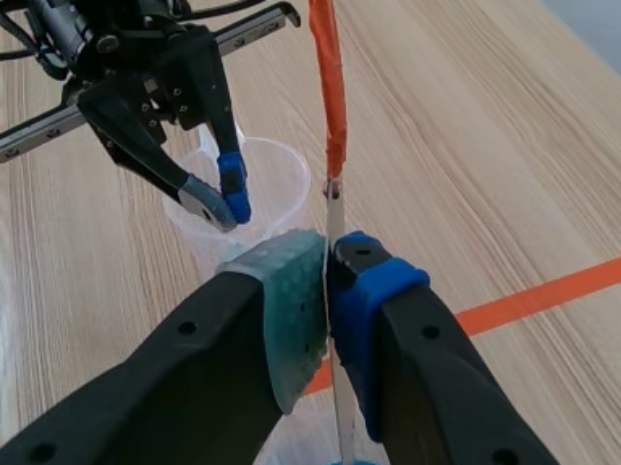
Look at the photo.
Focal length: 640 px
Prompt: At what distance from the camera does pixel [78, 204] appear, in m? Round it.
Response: 0.55 m

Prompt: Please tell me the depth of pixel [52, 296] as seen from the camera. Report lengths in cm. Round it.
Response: 49 cm

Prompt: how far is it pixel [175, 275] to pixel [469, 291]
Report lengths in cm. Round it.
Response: 22 cm

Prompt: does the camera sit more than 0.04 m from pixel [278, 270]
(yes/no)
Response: yes

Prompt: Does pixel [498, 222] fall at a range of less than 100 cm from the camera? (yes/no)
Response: yes

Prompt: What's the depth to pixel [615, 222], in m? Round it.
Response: 0.48 m

